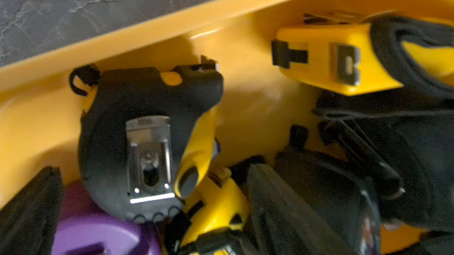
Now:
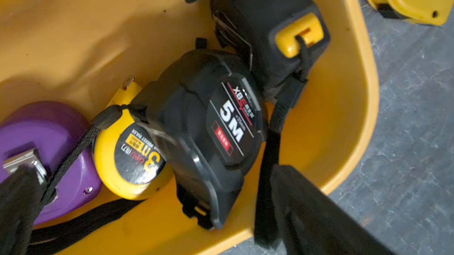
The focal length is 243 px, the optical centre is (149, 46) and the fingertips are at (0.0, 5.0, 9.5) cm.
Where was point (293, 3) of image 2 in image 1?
out of view
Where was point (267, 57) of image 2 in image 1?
[437, 206]
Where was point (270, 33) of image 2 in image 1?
out of view
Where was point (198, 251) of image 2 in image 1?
out of view
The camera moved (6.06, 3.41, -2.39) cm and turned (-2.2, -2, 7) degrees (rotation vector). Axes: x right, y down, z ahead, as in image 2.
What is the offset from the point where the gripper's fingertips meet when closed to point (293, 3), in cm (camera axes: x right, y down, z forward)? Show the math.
Match in image 1: out of view, so can't triangulate
Depth ≈ 11.1 cm
Right of the camera ≈ 6.6 cm
Down from the camera ≈ -1.8 cm
Offset = (right, down, depth) − fingertips = (6.6, -1.8, 11.1) − (0.0, 5.0, 9.5) = (6.6, -6.8, 1.6) cm
Would the fingertips close on that exact spot? no
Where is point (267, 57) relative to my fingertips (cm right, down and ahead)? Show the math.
Match in image 1: (437, 206)
Lens distortion: small
Corrected for the turn = (437, 206) rotated by (2.2, 2, -7) degrees = (469, 162)
Parallax in x = 469 − 267 = 202 px
Pixels from centre = 469 − 149 = 320 px
Depth = (focal length × move right − pixels from centre × move ahead) / parallax = (243 × 6.06 − 320 × (-2.39)) / 202 = (1472.58 − (-764.8)) / 202 = 2237.38 / 202 = 11.1 cm
Right of the camera = (x − centre x) × depth / focal length = (267 − 149) × 11.1 / 243 = 5.4 cm
Down from the camera = (y − centre y) × depth / focal length = (57 − 46) × 11.1 / 243 = 0.5 cm
Offset = (right, down, depth) − fingertips = (5.4, 0.5, 11.1) − (0.0, 5.0, 9.5) = (5.4, -4.5, 1.6) cm
Would the fingertips close on that exact spot? no
